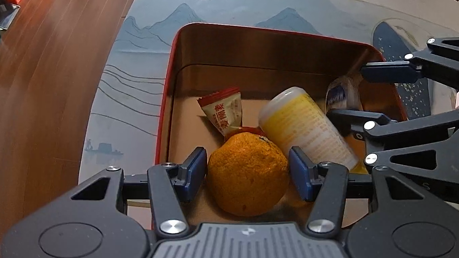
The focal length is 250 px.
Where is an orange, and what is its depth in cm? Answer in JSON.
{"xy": [247, 170], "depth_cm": 13.2}
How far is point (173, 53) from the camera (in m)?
0.167
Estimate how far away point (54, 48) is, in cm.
106.4
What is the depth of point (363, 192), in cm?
9.1
